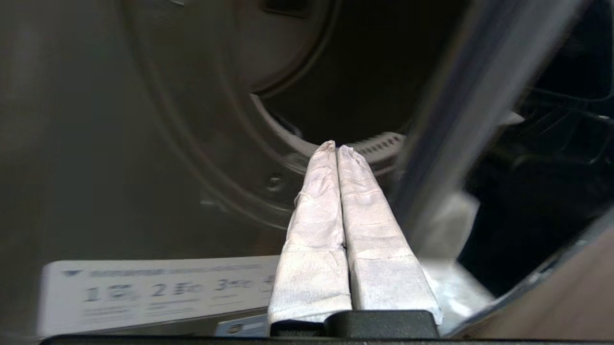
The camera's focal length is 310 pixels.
* **lens-to-point at x=84, y=310 distance:** 0.308 metres
* **farther target (the point at x=172, y=15, the point at x=215, y=286):** The point at x=215, y=286
* **estimated depth of the point at x=16, y=168:** 0.226 metres
* **the point at x=204, y=37 depth estimate:** 0.259 metres
